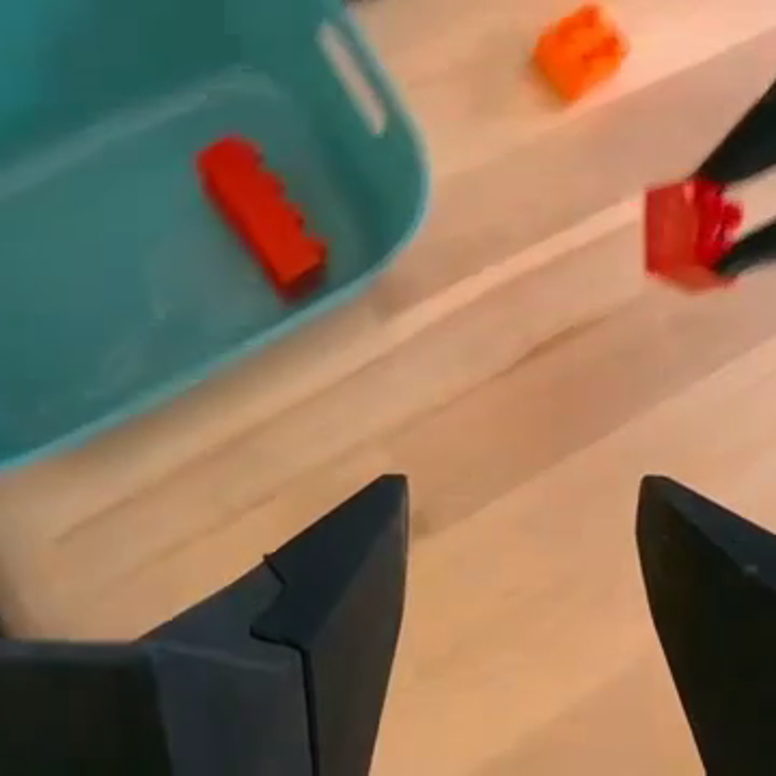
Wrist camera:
Q: Which side of the photo is the teal bin @ (14, 287) on, left or right? Answer in JSON.
A: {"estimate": "left"}
Q: To wedge a folded napkin into the gap between the red block @ (244, 190) and the small orange block @ (580, 52), which side of the red block @ (244, 190) should it go against, from the camera's view: right or left? Answer in JSON.
A: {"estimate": "right"}
Q: To push the teal bin @ (14, 287) off the nearer of the photo's left and right edges, which side of it do I poke, left or right? Answer in JSON.
A: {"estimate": "right"}
Q: If you widened the canvas to add room next to the small orange block @ (580, 52) on the side away from the red block @ (244, 190), which edge would you extend, right or left? Answer in JSON.
A: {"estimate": "right"}
Q: If each object's y is its pixel distance from the top edge of the image, which is nearer zero, the red block @ (244, 190) or the small orange block @ (580, 52)? Answer in JSON.
A: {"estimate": "the small orange block"}
